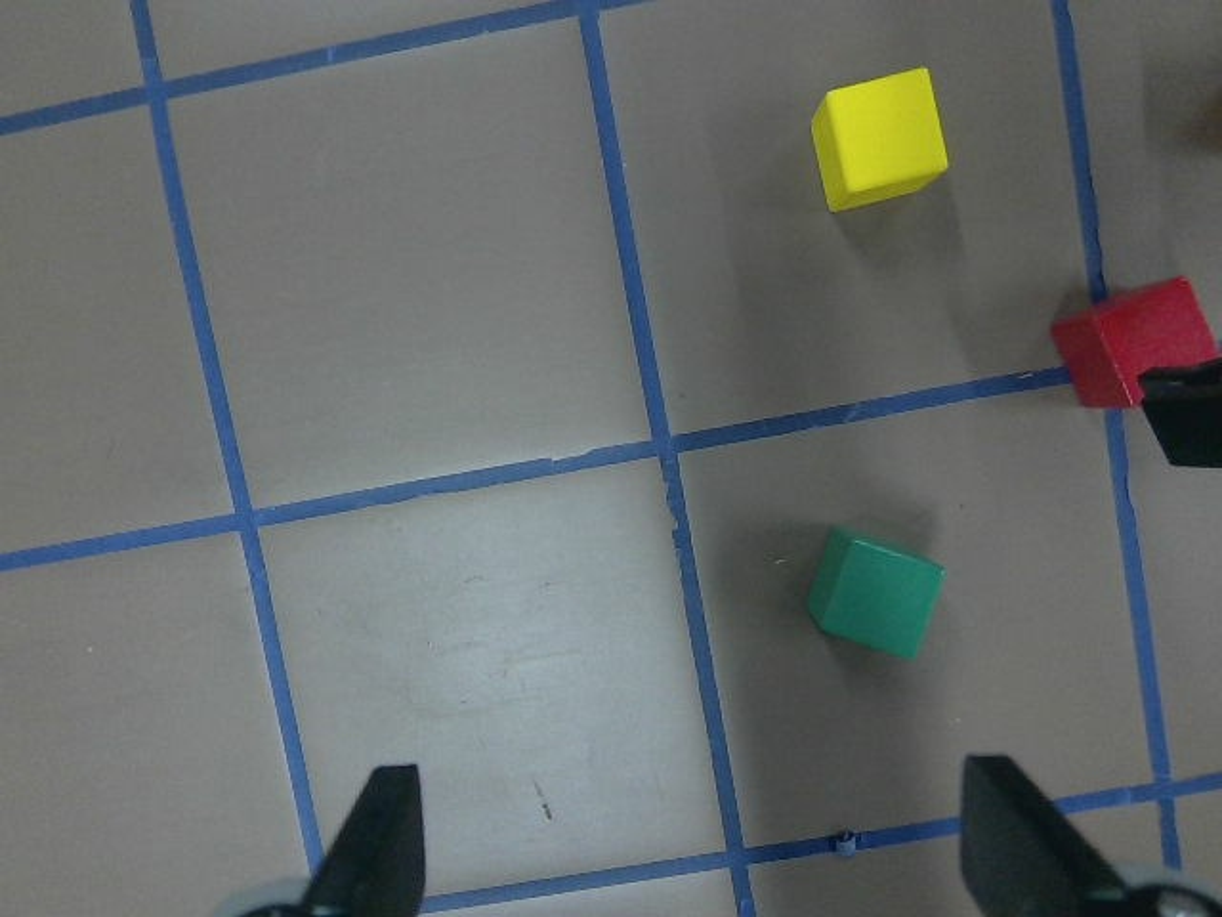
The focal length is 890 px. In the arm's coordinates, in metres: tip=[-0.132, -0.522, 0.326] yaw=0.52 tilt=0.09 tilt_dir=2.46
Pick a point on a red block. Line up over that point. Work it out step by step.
Red block: pixel (1152, 325)
Where the gripper would land: (663, 547)
Offset right in the image ≈ 0.234 m
Offset up in the image ≈ 0.108 m
Image right, in the arm's axes = (cos(yaw), sin(yaw)) = (cos(0.52), sin(0.52)) = (0.868, 0.497)
Image up, in the arm's axes = (-sin(yaw), cos(yaw)) = (-0.497, 0.868)
Move = offset right × image right + offset up × image up = 0.234 × (0.868, 0.497) + 0.108 × (-0.497, 0.868) = (0.149, 0.210) m
New position = tip + move = (-0.132, -0.522) + (0.149, 0.210) = (0.017, -0.312) m
Distance to move = √(0.149² + 0.210²) = 0.257 m
Lined up already (within 0.02 m)? 0.257 ≥ 0.02, so no
